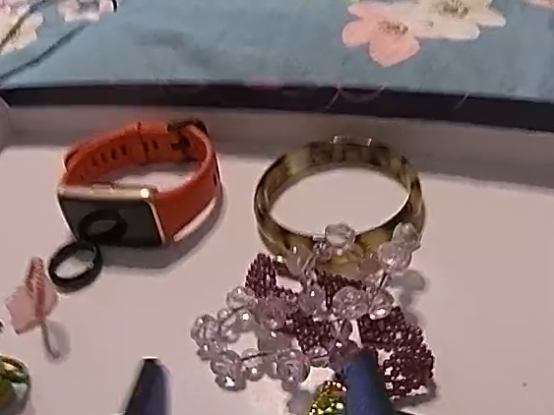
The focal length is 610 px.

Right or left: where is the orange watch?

Left

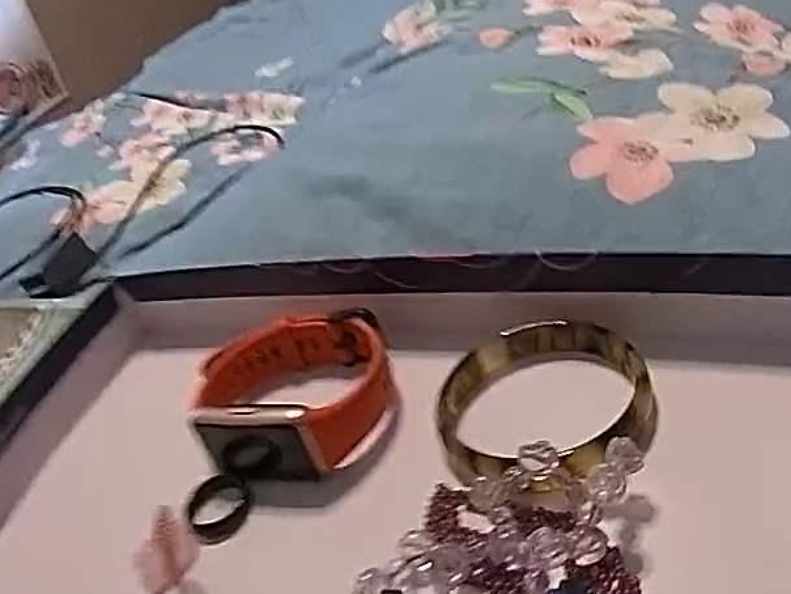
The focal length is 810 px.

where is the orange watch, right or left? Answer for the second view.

Left

